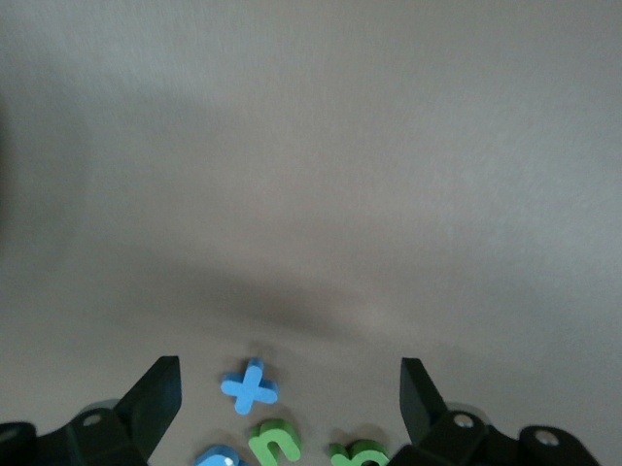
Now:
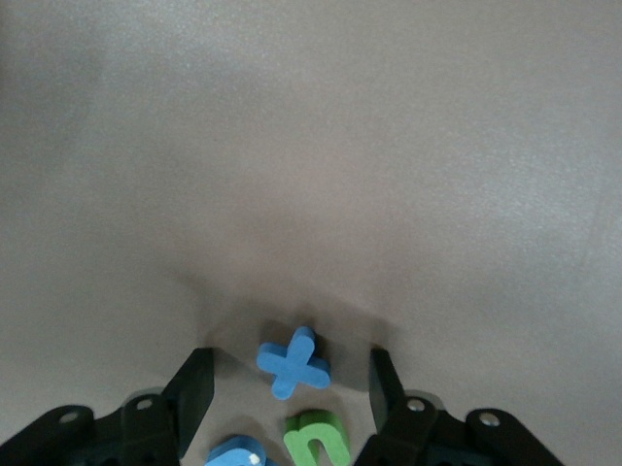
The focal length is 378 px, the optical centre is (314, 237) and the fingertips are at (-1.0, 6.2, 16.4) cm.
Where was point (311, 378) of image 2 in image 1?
[263, 396]
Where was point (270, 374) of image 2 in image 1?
[233, 396]
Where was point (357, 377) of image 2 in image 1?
[298, 392]
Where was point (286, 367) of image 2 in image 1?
[243, 390]
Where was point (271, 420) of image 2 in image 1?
[239, 431]
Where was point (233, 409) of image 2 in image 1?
[209, 425]
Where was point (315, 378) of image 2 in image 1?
[266, 396]
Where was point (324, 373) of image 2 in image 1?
[272, 391]
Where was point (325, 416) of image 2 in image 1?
[278, 423]
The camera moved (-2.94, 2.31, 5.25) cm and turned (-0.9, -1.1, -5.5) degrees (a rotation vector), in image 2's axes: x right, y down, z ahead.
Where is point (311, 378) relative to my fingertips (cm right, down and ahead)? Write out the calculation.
Match in image 1: (263, 396)
Lens distortion: small
Without the rotation = (263, 396) rotated by (0.9, 1.1, 5.5) degrees = (256, 383)
Parallax in x = 256 - 311 = -55 px
Pixels from centre = 256 - 314 = -58 px
Depth = (focal length × move right - pixels from centre × move ahead) / parallax = (378 × (-2.94) - (-58) × 5.25) / (-55) = (-1111.32 - (-304.5)) / (-55) = -806.82 / (-55) = 14.7 cm
Right of the camera = (x - centre x) × depth / focal length = (311 - 314) × 14.7 / 378 = -0.1 cm
Down from the camera = (y - centre y) × depth / focal length = (378 - 237) × 14.7 / 378 = 5.5 cm
Offset = (right, down, depth) - fingertips = (-0.1, 5.5, 14.7) - (-1.0, 6.2, 16.4) = (0.9, -0.7, -1.7) cm
Would closing now pinch that exact spot? yes
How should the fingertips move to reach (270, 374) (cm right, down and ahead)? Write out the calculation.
Match in image 1: (233, 396)
Lens distortion: small
Without the rotation = (233, 396) rotated by (0.9, 1.1, 5.5) degrees = (227, 380)
Parallax in x = 227 - 270 = -43 px
Pixels from centre = 227 - 314 = -87 px
Depth = (focal length × move right - pixels from centre × move ahead) / parallax = (378 × (-2.94) - (-87) × 5.25) / (-43) = (-1111.32 - (-456.75)) / (-43) = -654.57 / (-43) = 15.2 cm
Right of the camera = (x - centre x) × depth / focal length = (270 - 314) × 15.2 / 378 = -1.8 cm
Down from the camera = (y - centre y) × depth / focal length = (374 - 237) × 15.2 / 378 = 5.5 cm
Offset = (right, down, depth) - fingertips = (-1.8, 5.5, 15.2) - (-1.0, 6.2, 16.4) = (-0.8, -0.7, -1.2) cm
Would closing now pinch that exact spot? yes
